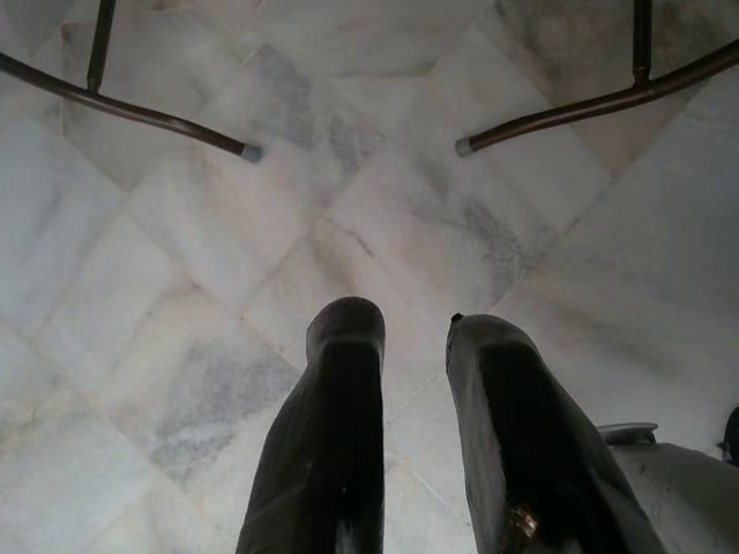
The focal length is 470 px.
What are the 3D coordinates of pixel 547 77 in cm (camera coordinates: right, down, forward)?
(25.9, -29.4, 68.4)

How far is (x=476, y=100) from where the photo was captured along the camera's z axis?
0.694 m

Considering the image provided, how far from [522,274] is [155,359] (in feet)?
1.857

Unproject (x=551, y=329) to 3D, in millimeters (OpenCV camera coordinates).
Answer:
(247, 74, 642)

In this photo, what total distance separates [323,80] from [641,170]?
1.604 ft

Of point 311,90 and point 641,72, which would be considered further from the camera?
point 311,90

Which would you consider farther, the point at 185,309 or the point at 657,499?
the point at 185,309

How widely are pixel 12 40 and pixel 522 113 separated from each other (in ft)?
3.013

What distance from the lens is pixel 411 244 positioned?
682 millimetres

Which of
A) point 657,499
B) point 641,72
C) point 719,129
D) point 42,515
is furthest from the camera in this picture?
point 42,515

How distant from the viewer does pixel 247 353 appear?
69.8 cm

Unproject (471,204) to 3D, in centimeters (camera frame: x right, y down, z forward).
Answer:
(14.4, -10.4, 67.6)

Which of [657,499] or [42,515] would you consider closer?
[657,499]

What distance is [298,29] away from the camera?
0.757 meters

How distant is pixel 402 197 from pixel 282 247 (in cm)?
19.6

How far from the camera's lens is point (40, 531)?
0.714 m

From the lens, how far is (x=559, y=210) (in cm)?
65.7

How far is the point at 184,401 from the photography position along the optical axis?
2.310ft

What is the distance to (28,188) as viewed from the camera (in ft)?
2.635

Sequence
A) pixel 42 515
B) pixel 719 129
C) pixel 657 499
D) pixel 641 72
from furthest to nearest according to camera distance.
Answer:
pixel 42 515, pixel 719 129, pixel 641 72, pixel 657 499

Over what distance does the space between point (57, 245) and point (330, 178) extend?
478 mm

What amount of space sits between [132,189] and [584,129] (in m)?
0.709

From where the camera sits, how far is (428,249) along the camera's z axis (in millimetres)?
677
